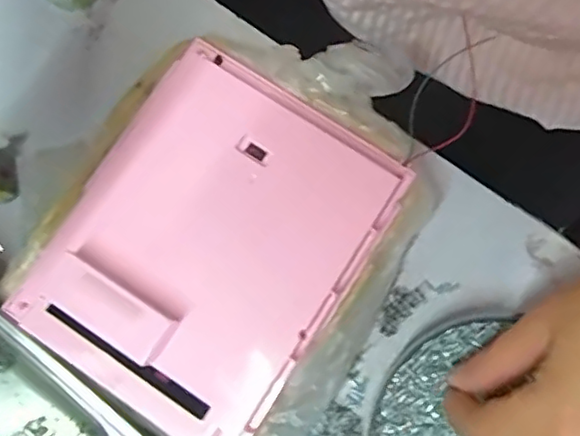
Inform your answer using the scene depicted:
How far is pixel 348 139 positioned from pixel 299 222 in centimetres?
5.0

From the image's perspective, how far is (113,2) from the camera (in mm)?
361

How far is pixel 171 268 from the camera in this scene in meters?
0.281

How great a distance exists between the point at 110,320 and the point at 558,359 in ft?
0.599

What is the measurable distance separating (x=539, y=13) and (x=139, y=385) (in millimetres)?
239

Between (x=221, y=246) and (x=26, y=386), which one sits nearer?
(x=221, y=246)

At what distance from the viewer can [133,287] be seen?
279 millimetres

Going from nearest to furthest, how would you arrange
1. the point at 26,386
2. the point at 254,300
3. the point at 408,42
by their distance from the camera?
the point at 254,300
the point at 26,386
the point at 408,42

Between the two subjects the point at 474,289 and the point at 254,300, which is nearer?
the point at 254,300

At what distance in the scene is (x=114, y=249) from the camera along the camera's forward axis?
0.928ft

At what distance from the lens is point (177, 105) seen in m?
0.294

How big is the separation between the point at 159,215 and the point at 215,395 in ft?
0.273

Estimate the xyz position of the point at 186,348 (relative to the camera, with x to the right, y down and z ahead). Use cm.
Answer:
(-4.5, 5.7, 27.5)

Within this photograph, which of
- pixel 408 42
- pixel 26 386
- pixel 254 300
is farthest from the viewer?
pixel 408 42

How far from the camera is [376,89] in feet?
1.015

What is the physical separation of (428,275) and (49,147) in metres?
0.219

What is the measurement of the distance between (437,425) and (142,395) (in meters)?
0.147

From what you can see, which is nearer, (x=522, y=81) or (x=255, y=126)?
(x=255, y=126)

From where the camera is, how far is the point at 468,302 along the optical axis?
0.334m

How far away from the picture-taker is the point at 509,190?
1.320ft

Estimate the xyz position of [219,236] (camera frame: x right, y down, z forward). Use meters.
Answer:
(-0.032, 0.008, 0.283)

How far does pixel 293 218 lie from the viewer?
11.26 inches

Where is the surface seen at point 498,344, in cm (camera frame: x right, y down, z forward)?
(9.5, 5.7, 28.1)
